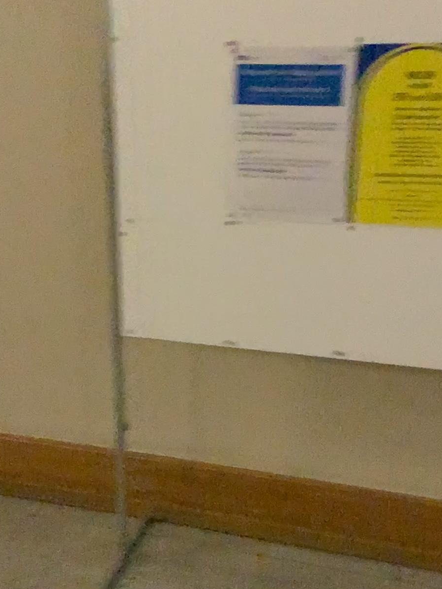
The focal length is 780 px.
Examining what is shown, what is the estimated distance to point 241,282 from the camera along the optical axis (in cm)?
207

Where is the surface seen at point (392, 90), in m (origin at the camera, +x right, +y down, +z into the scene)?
(0.40, -0.47, 1.83)

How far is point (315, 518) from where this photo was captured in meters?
2.47

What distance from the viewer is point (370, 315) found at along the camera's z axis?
2.00 metres

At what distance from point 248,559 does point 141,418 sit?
22.1 inches

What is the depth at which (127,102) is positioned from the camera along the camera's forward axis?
2.01 m

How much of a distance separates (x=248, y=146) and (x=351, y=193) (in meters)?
0.28

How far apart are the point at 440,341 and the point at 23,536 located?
147 centimetres

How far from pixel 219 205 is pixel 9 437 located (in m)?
1.28

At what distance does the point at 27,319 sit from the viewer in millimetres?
2602

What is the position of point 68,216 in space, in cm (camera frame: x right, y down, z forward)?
(-48, -25, 245)

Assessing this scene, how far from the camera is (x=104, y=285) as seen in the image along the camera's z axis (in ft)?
8.19

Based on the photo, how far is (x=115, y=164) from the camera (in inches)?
81.2

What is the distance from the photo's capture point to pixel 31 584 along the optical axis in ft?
7.48

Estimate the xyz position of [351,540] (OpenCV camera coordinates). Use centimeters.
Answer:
(41, 77, 245)

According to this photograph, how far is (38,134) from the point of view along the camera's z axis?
2.40 m

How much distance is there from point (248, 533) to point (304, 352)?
767 mm
